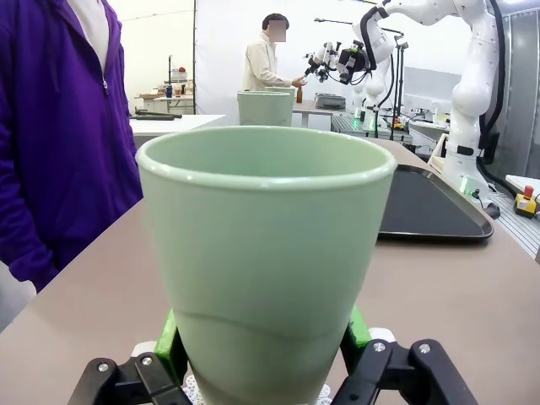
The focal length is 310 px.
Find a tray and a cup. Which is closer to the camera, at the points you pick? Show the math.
Tray: pixel (426, 211), depth ≈ 44.9 cm
Cup: pixel (265, 214), depth ≈ 6.2 cm
Depths: 6.2 < 44.9
Answer: cup
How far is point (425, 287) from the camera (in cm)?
27.7
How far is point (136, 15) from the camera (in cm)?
376.9
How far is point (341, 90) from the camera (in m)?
2.847
